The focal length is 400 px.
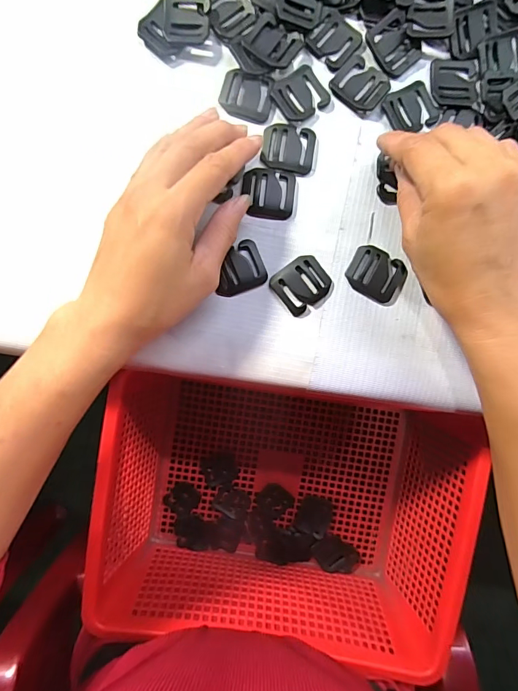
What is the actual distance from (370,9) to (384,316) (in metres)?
0.203

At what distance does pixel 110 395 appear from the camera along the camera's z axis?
0.307m

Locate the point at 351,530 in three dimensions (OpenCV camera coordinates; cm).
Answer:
(9.7, 19.5, 42.1)

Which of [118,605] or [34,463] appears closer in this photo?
[34,463]

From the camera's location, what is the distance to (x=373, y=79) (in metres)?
0.268

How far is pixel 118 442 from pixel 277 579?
0.694 feet

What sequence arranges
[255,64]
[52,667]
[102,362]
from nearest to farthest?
[102,362] → [255,64] → [52,667]

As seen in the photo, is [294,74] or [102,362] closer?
[102,362]

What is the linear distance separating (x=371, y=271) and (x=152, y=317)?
14.4 centimetres

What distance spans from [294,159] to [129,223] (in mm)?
124

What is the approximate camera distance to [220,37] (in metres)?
0.268

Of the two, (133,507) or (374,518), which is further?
(374,518)

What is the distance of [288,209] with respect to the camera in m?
0.266

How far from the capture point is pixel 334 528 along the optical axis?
0.420 metres

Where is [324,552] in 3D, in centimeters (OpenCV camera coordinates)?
(6.9, 21.6, 41.6)

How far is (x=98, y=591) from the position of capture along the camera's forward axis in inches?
12.80

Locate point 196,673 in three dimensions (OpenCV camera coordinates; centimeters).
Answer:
(-3.4, 17.8, 21.7)

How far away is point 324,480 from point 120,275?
309mm

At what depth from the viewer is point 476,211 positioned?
0.186 meters

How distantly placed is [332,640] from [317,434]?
6.89 inches

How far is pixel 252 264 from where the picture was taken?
0.859ft

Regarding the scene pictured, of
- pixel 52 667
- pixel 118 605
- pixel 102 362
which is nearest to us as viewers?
pixel 102 362

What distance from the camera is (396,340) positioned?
10.49 inches
